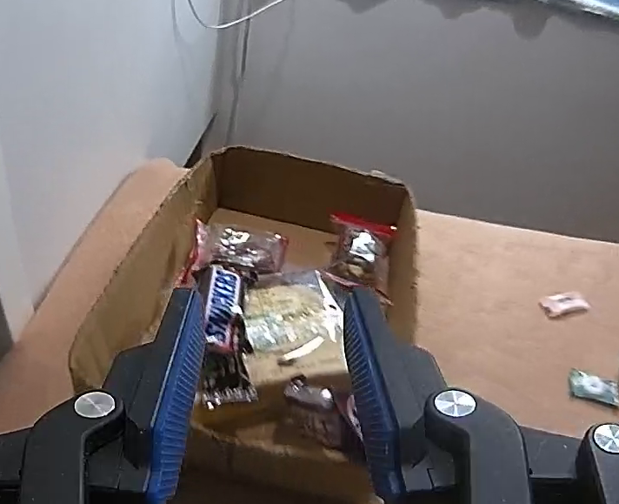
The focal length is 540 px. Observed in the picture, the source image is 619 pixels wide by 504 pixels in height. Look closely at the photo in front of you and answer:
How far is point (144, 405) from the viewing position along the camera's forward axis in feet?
0.271

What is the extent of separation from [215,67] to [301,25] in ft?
0.517

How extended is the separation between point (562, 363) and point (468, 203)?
63.7 centimetres

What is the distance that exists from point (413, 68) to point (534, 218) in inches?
15.49

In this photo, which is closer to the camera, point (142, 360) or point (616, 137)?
point (142, 360)

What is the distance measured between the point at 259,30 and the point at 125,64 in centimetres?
43.5

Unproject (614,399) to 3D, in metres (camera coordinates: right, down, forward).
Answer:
(0.232, 0.121, 0.351)

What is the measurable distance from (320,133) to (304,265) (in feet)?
1.790

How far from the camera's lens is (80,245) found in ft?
1.359

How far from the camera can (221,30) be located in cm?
79.3

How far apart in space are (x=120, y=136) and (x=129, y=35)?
3.78 inches

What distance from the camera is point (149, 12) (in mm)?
468

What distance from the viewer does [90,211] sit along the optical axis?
438 mm

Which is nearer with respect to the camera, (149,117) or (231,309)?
(231,309)

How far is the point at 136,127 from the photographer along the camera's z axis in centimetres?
51.3

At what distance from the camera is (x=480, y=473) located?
0.227 feet

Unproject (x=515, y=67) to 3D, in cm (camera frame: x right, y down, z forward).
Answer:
(35.3, -29.9, 81.7)

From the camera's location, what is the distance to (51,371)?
311 mm

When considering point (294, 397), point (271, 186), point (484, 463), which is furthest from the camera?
point (271, 186)

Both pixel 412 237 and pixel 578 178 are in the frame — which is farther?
pixel 578 178

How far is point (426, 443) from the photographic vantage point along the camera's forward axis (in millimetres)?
80

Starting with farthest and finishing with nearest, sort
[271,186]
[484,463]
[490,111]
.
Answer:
1. [490,111]
2. [271,186]
3. [484,463]

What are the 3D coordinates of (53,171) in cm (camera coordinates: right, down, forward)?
(-18.4, -5.4, 35.0)
